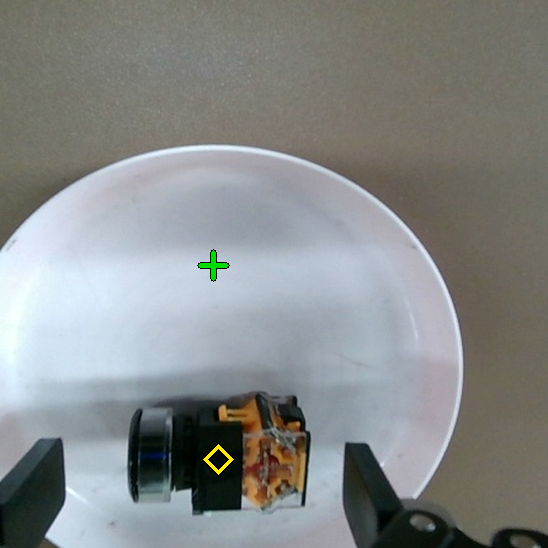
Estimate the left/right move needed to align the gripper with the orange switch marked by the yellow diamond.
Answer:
0.3 cm right
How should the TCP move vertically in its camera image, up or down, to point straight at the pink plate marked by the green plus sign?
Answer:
up
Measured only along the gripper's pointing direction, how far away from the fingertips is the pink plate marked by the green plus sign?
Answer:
around 2.5 cm
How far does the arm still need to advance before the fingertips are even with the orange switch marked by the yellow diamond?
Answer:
around 0.8 cm
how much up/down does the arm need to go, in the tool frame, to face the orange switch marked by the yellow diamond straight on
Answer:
0.6 cm down
